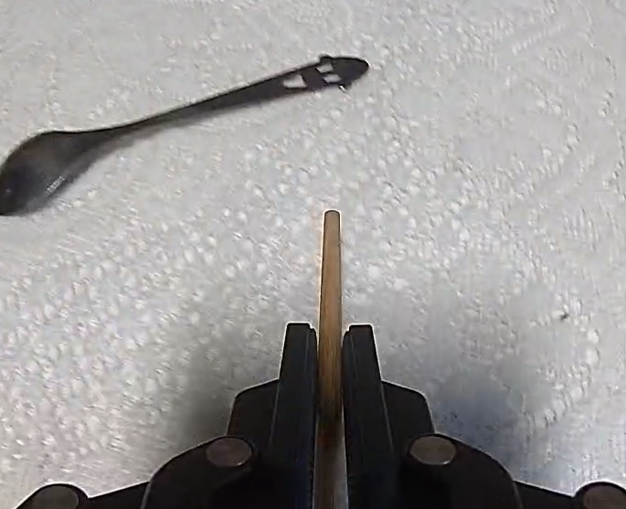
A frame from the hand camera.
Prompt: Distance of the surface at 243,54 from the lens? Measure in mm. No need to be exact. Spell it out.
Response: one hundred ninety-one millimetres

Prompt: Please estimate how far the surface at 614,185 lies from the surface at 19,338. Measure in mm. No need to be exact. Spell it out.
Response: one hundred eighty-six millimetres

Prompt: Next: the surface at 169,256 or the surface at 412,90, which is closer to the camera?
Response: the surface at 169,256

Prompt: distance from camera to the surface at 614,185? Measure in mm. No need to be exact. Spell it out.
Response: one hundred sixty-three millimetres

